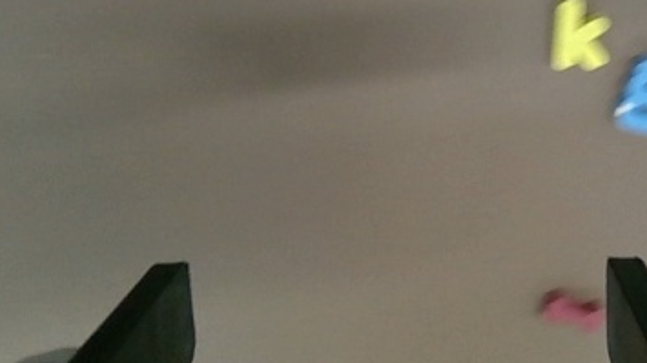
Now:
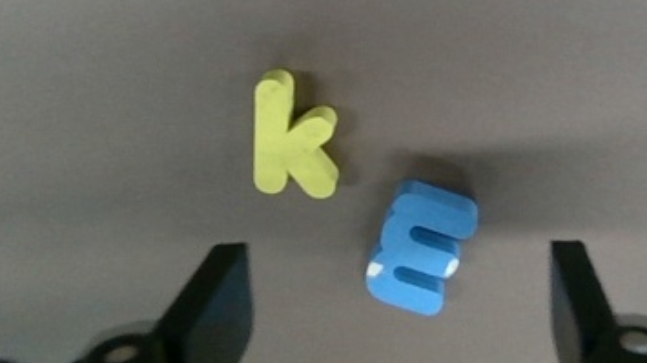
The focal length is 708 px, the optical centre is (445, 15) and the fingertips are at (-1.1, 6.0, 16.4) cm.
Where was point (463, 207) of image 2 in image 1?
out of view
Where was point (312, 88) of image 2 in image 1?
[588, 2]
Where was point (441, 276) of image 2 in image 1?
out of view
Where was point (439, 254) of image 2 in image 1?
out of view
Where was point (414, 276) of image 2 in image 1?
[646, 112]
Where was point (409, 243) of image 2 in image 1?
[643, 92]
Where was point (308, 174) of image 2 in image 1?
[583, 56]
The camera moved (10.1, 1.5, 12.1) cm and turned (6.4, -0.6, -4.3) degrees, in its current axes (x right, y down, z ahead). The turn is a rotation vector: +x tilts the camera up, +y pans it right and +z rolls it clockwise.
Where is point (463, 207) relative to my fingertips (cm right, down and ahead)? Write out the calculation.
Match in image 1: out of view, so can't triangulate
Depth: about 19.2 cm
Right of the camera = (x - centre x) * depth / focal length = (463 - 445) * 19.2 / 708 = 0.5 cm
Down from the camera = (y - centre y) * depth / focal length = (207 - 15) * 19.2 / 708 = 5.2 cm
Offset = (right, down, depth) - fingertips = (0.5, 5.2, 19.2) - (-1.1, 6.0, 16.4) = (1.6, -0.8, 2.8) cm
Between the fingers? no
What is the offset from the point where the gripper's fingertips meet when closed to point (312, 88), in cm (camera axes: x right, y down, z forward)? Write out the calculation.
Match in image 1: (588, 2)
Lens distortion: small
Corrected for the turn = (588, 2) rotated by (-6.4, 0.6, 4.3) degrees = (594, 92)
Shift in x = 594 - 312 = 282 px
Pixels from centre = 594 - 445 = 149 px
Depth = (focal length * move right - pixels from centre * move ahead) / shift = (708 * 10.1 - 149 * 12.1) / 282 = (7150.8 - 1802.9) / 282 = 5347.9 / 282 = 19.0 cm
Right of the camera = (x - centre x) * depth / focal length = (312 - 445) * 19.0 / 708 = -3.6 cm
Down from the camera = (y - centre y) * depth / focal length = (88 - 15) * 19.0 / 708 = 2.0 cm
Offset = (right, down, depth) - fingertips = (-3.6, 2.0, 19.0) - (-1.1, 6.0, 16.4) = (-2.5, -4.0, 2.6) cm
Between the fingers? no
